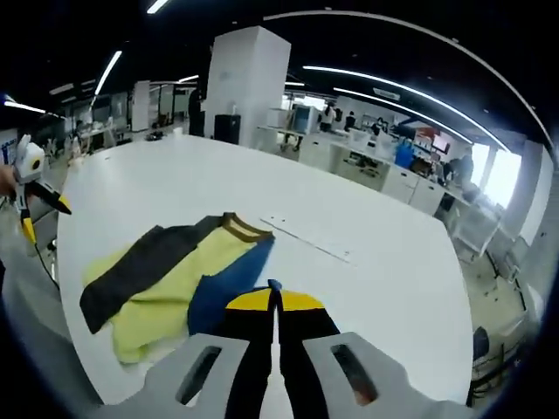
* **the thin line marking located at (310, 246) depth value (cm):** 44.5
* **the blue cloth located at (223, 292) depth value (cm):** 28.6
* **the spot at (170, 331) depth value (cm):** 20.2
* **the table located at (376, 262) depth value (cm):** 41.4
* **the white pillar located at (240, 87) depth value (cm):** 240.3
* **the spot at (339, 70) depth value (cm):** 355.7
